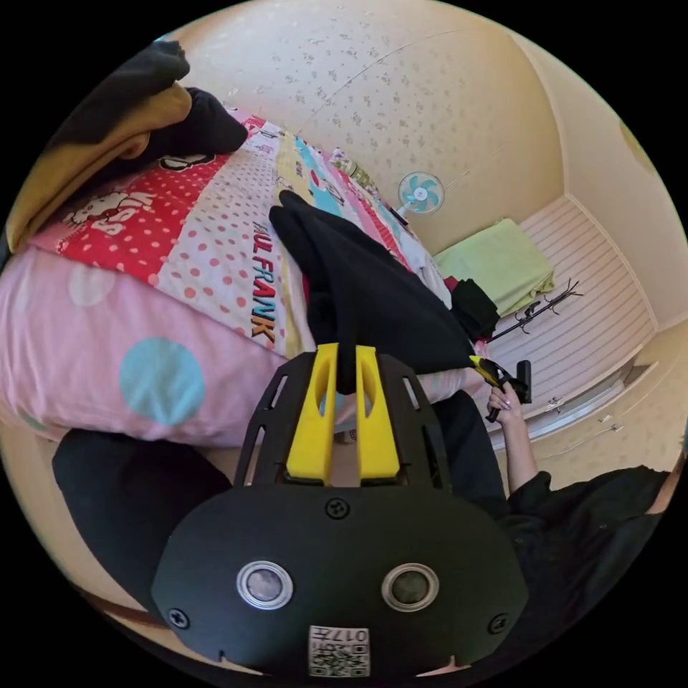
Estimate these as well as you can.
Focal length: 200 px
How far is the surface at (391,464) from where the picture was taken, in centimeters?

6.3cm.

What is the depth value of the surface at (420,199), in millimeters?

1313mm.

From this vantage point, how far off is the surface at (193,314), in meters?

0.120m.

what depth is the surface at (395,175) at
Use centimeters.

130.5cm.

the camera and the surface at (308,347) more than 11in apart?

Nope.

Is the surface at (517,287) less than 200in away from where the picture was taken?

Yep.

